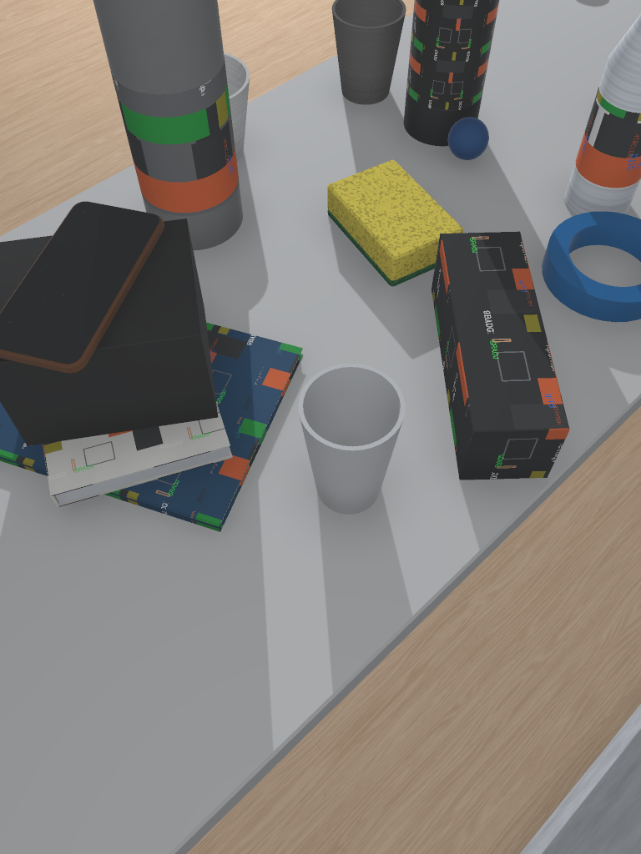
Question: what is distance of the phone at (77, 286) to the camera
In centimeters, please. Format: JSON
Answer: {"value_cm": 49.8}

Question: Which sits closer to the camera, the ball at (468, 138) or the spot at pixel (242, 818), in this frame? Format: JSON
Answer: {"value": "ball at (468, 138)"}

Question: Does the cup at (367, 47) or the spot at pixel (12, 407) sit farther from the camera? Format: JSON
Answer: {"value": "cup at (367, 47)"}

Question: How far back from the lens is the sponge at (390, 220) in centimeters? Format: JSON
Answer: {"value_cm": 66.6}

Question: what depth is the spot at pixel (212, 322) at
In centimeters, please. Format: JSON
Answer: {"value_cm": 64.9}

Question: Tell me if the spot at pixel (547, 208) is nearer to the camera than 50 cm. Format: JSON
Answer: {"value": false}

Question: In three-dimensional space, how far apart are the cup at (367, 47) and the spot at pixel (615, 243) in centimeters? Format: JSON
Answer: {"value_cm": 31.2}

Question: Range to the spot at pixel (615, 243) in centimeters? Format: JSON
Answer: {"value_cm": 69.1}

